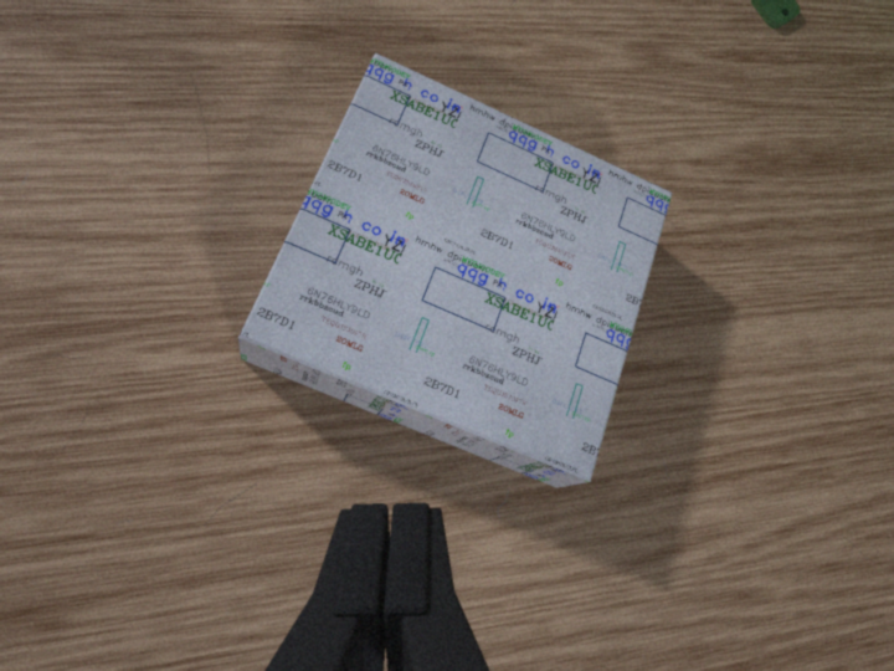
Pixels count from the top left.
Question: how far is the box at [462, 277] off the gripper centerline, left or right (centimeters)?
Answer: Right by 1.7 centimeters

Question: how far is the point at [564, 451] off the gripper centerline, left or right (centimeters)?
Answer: Right by 4.6 centimeters

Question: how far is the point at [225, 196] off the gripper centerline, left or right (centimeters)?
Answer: Left by 6.0 centimeters

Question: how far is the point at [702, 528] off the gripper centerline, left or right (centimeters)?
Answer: Right by 9.9 centimeters

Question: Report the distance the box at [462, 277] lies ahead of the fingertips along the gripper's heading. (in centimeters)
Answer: Approximately 9.8 centimeters

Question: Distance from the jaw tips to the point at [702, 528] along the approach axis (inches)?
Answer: Approximately 3.4 inches

